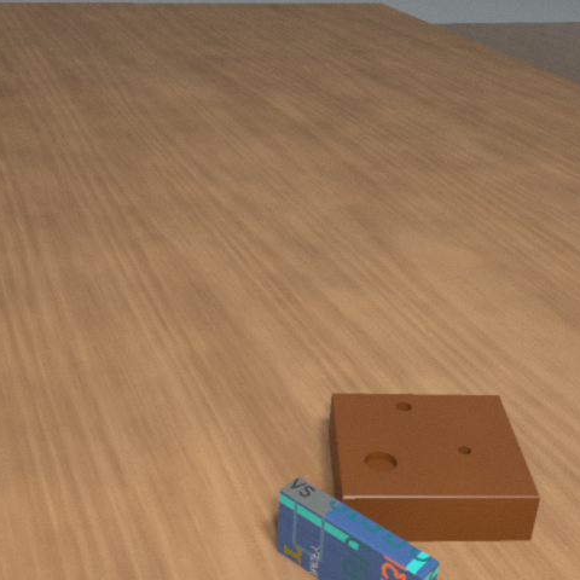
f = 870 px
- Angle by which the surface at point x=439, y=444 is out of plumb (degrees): 90°
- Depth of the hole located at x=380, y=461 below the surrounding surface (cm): 0.4 cm
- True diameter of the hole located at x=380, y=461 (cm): 1.3 cm
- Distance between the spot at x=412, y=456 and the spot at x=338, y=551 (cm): 6.0 cm
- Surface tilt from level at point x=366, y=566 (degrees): 90°
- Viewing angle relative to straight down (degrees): 62°
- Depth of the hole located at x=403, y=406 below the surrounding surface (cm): 0.4 cm
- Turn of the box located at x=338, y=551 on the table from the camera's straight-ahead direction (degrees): 49°
